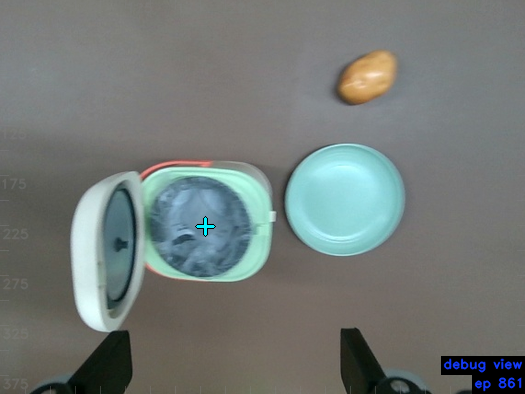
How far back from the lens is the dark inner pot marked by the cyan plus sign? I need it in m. 0.470 metres.
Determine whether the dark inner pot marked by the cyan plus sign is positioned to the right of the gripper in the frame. No.
